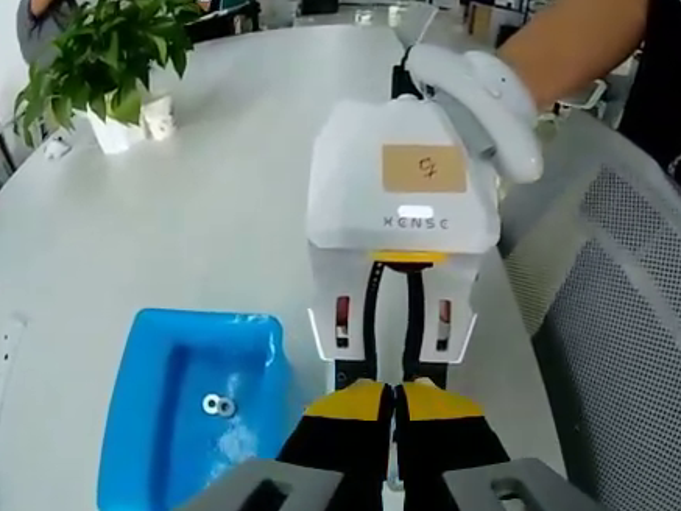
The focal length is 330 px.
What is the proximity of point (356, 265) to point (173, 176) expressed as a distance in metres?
0.401

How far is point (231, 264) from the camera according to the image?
32.0 cm

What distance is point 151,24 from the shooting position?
0.376m

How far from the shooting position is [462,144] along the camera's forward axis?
0.095 m

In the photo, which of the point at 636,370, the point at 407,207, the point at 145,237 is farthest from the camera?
the point at 145,237

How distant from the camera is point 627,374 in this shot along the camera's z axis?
0.166 m

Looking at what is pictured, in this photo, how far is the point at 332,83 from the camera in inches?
26.09

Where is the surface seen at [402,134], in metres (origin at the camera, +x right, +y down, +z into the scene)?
(0.019, -0.037, 0.096)

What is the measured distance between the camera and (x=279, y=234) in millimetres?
343

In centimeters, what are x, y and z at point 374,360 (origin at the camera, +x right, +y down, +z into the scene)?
(1.7, 5.5, 16.5)

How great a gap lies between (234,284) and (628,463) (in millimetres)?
368

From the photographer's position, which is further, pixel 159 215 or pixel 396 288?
pixel 159 215

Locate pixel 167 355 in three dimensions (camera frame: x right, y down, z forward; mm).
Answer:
(-148, 84, 241)

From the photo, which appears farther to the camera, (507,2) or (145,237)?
(507,2)

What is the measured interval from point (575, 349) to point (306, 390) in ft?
0.741

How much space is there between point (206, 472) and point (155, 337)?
0.362 ft

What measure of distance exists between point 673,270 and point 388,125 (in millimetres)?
237

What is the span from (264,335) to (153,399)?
0.372ft

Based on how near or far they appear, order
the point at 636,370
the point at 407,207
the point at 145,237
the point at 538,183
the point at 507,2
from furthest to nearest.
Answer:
1. the point at 507,2
2. the point at 145,237
3. the point at 538,183
4. the point at 636,370
5. the point at 407,207

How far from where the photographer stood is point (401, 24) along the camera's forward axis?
1.103 meters

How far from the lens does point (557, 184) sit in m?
0.269

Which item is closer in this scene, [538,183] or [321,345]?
[321,345]

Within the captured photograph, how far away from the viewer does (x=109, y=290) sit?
302 mm
